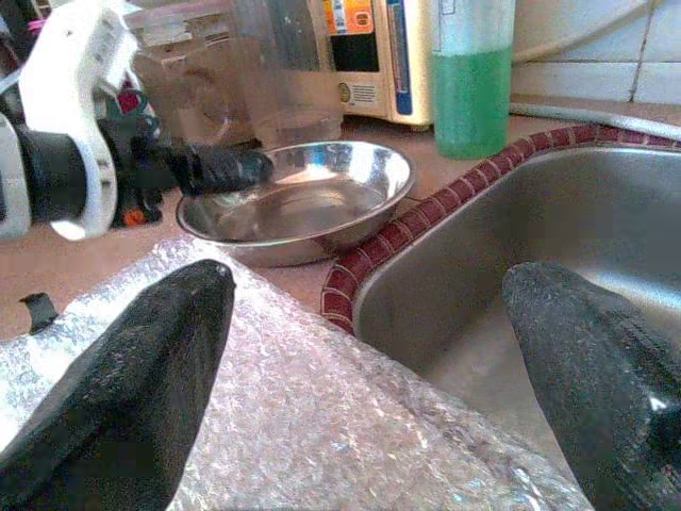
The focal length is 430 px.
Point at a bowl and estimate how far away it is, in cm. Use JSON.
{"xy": [330, 196], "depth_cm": 33.4}
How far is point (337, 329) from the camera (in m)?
0.187
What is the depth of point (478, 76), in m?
0.314
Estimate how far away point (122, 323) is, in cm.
6.9
